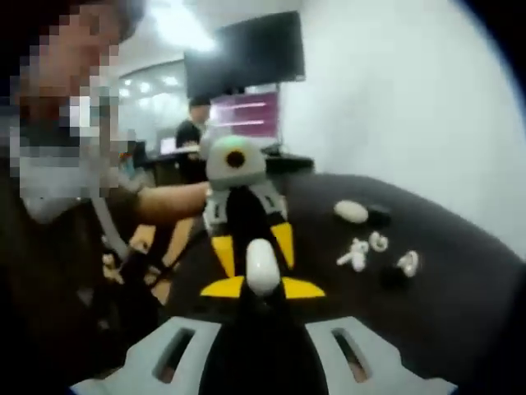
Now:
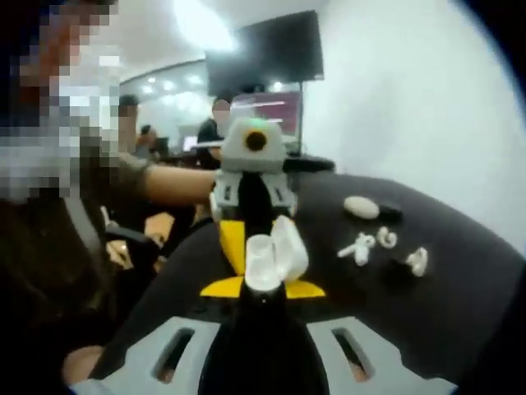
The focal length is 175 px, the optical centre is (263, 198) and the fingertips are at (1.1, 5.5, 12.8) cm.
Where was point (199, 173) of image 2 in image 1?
[188, 189]
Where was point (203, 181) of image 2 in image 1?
[193, 198]
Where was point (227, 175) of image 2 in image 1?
[215, 194]
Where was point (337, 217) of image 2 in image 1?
[327, 222]
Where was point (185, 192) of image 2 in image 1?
[177, 210]
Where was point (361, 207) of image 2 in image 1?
[351, 212]
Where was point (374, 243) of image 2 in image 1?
[368, 249]
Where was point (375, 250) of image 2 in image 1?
[369, 255]
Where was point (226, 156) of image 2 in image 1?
[211, 177]
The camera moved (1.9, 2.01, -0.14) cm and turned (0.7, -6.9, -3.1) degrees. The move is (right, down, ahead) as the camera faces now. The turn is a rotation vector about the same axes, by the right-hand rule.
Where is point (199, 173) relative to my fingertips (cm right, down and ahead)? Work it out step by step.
In image 1: (188, 189)
Lens distortion: too large to triangulate
Depth by eye: about 30.8 cm
Right of the camera: about -12.0 cm
Down from the camera: about -4.7 cm
Offset = (right, down, depth) - fingertips = (-12.0, -4.7, 30.8) - (1.1, 5.5, 12.8) = (-13.1, -10.2, 18.0) cm
Between the fingers? no
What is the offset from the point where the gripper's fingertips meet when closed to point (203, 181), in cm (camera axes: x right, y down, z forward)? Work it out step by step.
In image 1: (193, 198)
Lens distortion: too large to triangulate
Depth by eye: about 29.9 cm
Right of the camera: about -10.8 cm
Down from the camera: about -3.1 cm
Offset = (right, down, depth) - fingertips = (-10.8, -3.1, 29.9) - (1.1, 5.5, 12.8) = (-11.9, -8.6, 17.1) cm
Between the fingers? no
